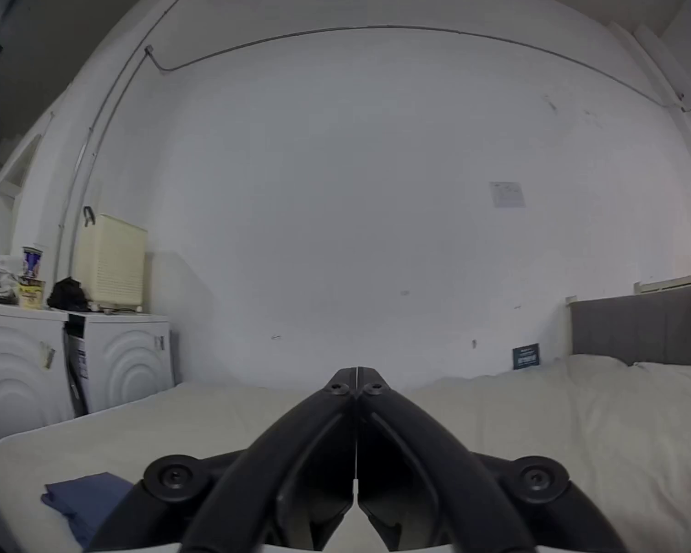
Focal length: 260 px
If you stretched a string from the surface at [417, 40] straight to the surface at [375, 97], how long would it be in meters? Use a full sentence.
The Euclidean distance from the surface at [417, 40] to the surface at [375, 97] measures 0.90 m.

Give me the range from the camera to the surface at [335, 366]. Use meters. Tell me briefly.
The depth of the surface at [335, 366] is 1.22 m.

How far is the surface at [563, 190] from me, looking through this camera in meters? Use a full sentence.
The camera is separated from the surface at [563, 190] by 1.22 m.

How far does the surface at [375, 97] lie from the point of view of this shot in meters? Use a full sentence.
In camera coordinates, the surface at [375, 97] has a depth of 1.42 m.

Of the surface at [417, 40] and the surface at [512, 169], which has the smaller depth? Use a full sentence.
In this photo, of the surface at [417, 40] and the surface at [512, 169], the one closer to the camera is the surface at [512, 169].

